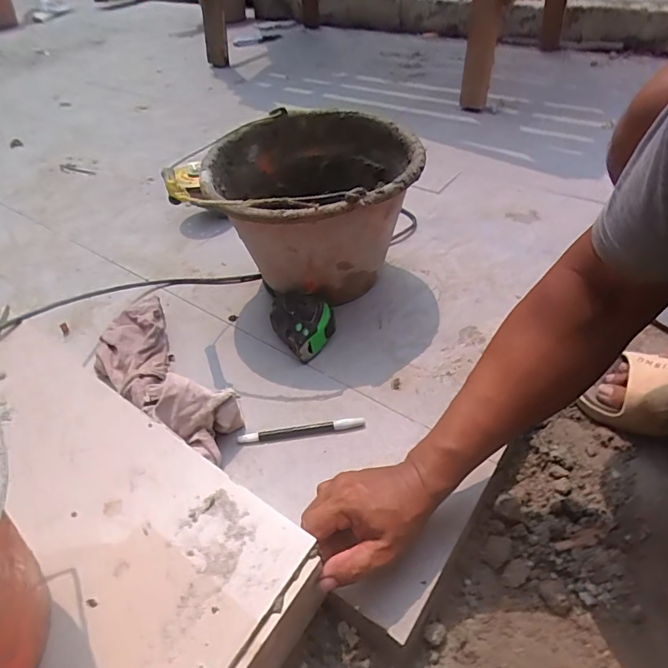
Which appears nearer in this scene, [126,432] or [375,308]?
[126,432]

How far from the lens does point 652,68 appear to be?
1.301 m

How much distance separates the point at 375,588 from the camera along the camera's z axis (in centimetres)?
41.0

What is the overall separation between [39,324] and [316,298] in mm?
401

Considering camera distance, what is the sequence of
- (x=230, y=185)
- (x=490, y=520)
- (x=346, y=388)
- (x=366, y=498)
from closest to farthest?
(x=366, y=498), (x=490, y=520), (x=346, y=388), (x=230, y=185)

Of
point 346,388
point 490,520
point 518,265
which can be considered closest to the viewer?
point 490,520

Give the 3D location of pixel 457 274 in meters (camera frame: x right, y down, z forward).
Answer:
(0.192, -0.092, 0.715)

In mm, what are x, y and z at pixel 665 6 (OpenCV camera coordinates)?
(944, -934, 1312)

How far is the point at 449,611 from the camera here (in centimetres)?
44.9

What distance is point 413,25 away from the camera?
1.602 meters

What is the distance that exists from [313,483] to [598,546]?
0.305 m

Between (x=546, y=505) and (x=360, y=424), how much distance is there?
223mm

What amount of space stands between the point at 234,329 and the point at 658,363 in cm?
55.5

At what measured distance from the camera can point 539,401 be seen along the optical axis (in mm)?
382

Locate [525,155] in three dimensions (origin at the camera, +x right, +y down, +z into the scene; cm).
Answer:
(41.0, -38.2, 98.8)

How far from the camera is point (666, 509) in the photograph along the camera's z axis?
0.506 metres

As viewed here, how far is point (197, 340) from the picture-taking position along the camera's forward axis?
64.7 centimetres

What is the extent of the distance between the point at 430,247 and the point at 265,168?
0.972ft

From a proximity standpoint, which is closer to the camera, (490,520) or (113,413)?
(113,413)

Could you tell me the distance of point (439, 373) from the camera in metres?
0.581

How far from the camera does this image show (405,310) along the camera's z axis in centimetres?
66.8

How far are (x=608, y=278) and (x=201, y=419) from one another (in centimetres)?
39.9

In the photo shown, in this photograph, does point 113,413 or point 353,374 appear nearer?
point 113,413
